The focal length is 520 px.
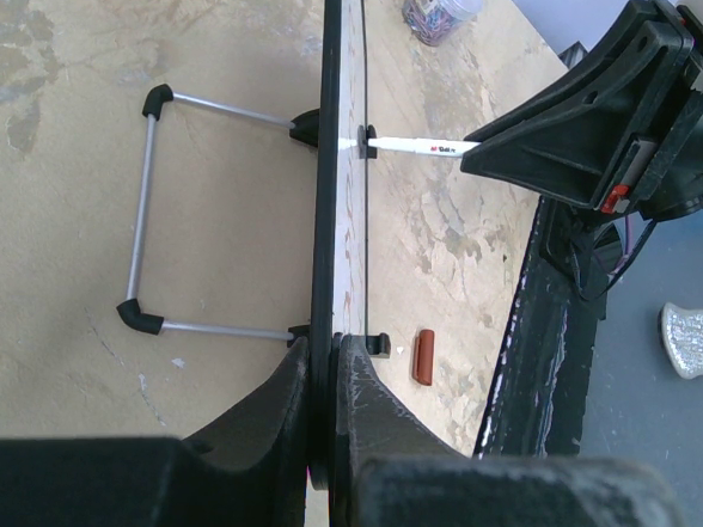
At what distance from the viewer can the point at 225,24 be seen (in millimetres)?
380

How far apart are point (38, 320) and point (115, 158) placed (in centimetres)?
10.3

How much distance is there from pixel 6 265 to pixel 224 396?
131 mm

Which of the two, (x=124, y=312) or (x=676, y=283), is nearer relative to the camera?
(x=124, y=312)

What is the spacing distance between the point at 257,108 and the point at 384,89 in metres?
0.14

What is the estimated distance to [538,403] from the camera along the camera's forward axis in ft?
1.48

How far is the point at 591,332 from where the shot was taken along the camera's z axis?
528 mm

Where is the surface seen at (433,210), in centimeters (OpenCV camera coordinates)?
(7.2, -4.6, 45.3)

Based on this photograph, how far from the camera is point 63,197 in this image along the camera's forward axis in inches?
11.07

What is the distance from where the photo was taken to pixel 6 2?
29.4 cm

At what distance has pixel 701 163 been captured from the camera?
0.27m

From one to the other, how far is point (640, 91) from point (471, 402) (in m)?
0.26

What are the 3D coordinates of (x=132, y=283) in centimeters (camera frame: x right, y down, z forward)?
(-12.2, 1.1, 28.7)

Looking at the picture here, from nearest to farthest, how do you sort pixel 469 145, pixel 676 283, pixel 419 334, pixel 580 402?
pixel 469 145 < pixel 419 334 < pixel 580 402 < pixel 676 283

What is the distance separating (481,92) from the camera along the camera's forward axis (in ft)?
1.82

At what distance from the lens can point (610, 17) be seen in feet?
2.25

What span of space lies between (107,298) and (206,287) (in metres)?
0.06

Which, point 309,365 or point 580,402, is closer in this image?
point 309,365

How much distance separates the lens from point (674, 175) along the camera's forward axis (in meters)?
0.29

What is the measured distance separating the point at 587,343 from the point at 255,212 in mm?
369

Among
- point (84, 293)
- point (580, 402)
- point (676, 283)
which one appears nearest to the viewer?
point (84, 293)

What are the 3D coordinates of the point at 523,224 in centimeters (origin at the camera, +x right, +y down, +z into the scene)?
(17.8, -4.1, 52.8)

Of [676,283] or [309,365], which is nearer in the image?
[309,365]
